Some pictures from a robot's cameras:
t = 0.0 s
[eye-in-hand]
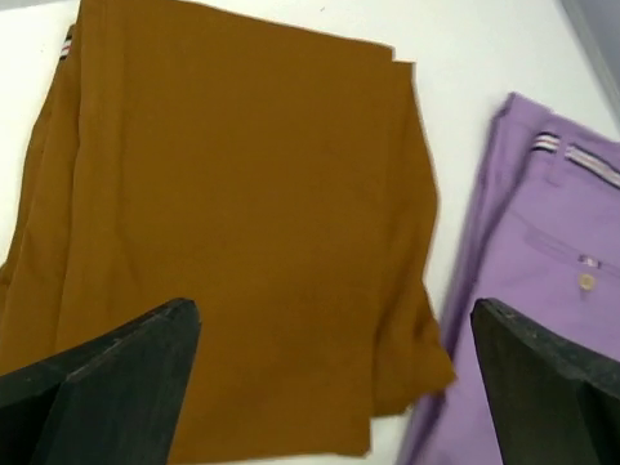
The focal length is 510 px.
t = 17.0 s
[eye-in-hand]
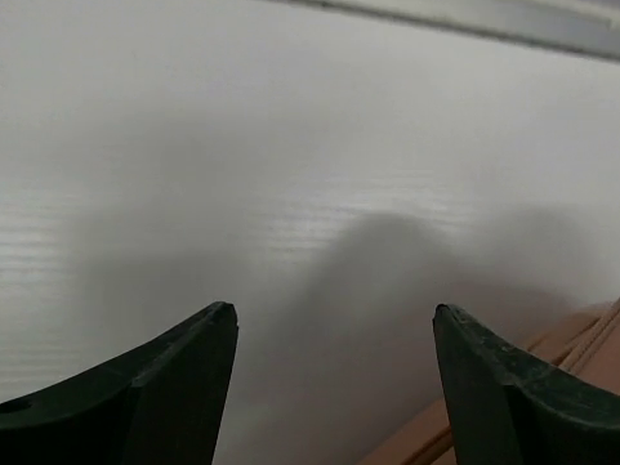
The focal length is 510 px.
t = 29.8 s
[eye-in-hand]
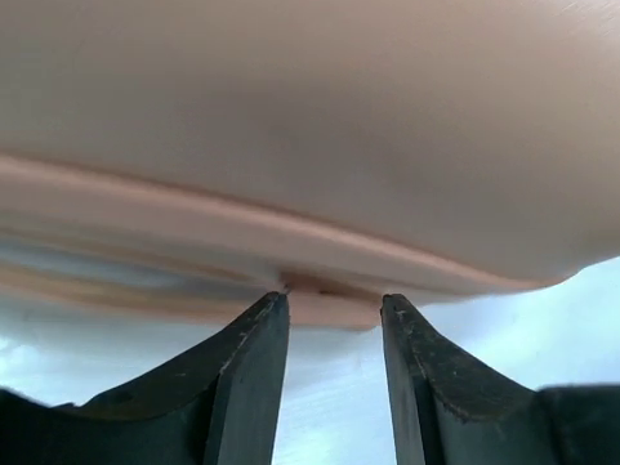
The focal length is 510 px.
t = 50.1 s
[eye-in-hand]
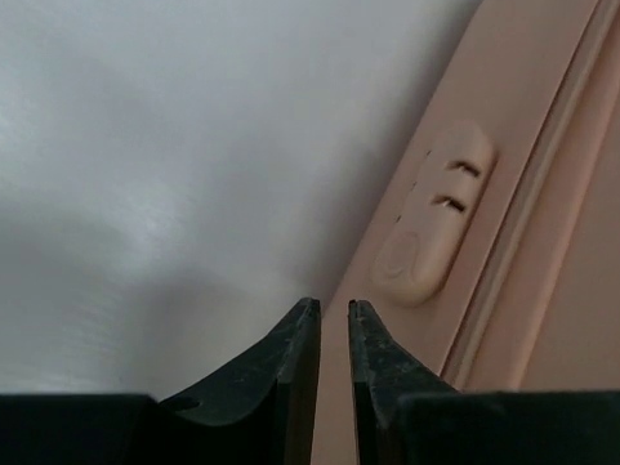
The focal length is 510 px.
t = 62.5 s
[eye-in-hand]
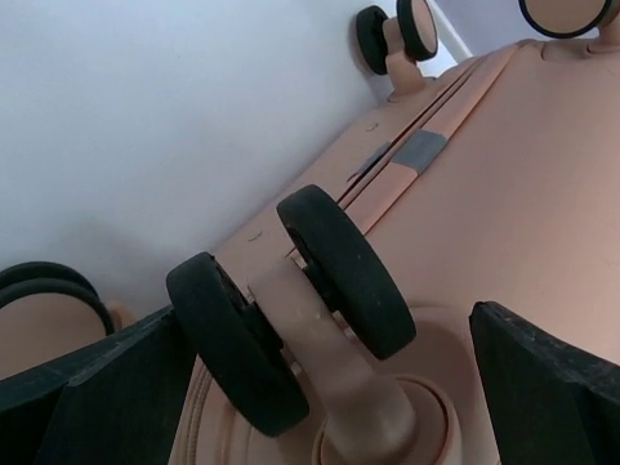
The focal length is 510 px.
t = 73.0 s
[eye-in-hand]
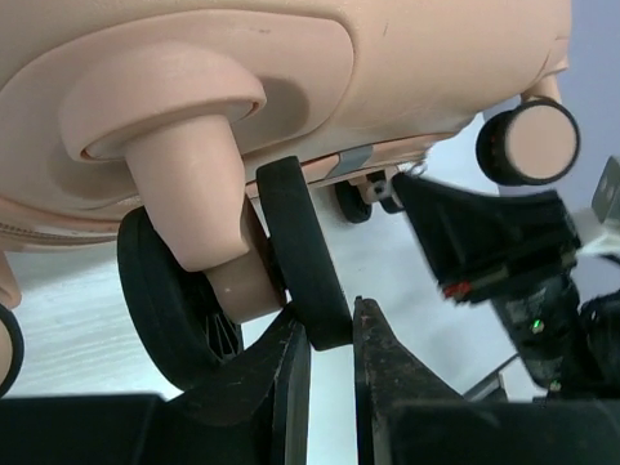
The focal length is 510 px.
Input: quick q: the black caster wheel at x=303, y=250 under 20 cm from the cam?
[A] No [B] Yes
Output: [B]
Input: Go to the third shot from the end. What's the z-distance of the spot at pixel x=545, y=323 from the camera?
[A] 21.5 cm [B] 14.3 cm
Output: [B]
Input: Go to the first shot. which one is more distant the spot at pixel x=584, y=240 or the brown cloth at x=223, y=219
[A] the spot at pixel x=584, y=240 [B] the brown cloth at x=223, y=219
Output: [A]
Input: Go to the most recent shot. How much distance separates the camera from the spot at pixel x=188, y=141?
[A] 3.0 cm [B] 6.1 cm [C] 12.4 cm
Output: [C]
